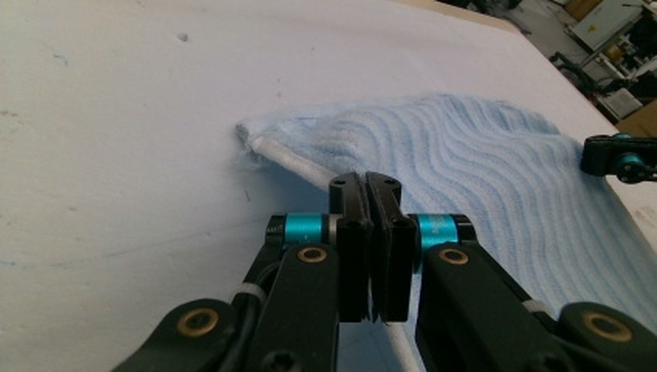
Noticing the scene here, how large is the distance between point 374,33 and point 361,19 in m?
0.02

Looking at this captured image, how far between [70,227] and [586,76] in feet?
12.59

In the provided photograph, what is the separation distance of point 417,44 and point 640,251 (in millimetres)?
236

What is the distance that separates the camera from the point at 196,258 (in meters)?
0.12

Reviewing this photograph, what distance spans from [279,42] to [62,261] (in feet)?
0.56

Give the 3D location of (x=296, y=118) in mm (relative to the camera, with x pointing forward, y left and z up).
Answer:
(179, 16, 35)

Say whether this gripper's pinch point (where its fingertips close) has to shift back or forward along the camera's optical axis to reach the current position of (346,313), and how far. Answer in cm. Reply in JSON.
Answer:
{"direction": "back", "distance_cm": 3.0}

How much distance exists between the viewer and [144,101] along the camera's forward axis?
0.14m

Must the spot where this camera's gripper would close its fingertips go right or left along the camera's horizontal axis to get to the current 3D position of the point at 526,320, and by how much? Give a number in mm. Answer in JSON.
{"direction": "right", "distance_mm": 21}

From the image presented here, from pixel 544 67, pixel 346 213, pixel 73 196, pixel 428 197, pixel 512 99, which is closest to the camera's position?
pixel 346 213

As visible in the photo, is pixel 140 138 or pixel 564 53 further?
pixel 564 53

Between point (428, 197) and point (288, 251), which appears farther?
point (428, 197)

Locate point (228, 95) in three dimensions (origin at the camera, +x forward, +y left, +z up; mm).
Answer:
(169, 50, 45)

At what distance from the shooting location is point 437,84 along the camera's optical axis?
28.2cm

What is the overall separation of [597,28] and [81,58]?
4.63m

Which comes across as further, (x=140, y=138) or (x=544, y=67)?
(x=544, y=67)

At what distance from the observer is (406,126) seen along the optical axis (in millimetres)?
206

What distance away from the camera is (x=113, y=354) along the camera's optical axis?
0.304 ft

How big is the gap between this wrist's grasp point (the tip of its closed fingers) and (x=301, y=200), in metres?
0.04

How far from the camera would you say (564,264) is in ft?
0.66

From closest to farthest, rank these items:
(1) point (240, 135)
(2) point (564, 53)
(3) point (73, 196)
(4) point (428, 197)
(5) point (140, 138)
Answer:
(3) point (73, 196) < (5) point (140, 138) < (1) point (240, 135) < (4) point (428, 197) < (2) point (564, 53)

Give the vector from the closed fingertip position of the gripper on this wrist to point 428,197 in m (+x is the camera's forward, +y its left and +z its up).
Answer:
(0.073, -0.045, 0.000)

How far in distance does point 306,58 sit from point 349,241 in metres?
0.17

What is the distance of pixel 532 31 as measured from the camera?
3.17 metres

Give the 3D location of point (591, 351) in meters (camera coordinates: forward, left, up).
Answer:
(0.050, -0.040, -0.025)

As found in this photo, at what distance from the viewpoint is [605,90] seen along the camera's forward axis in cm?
287.7

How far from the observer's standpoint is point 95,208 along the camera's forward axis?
11.2cm
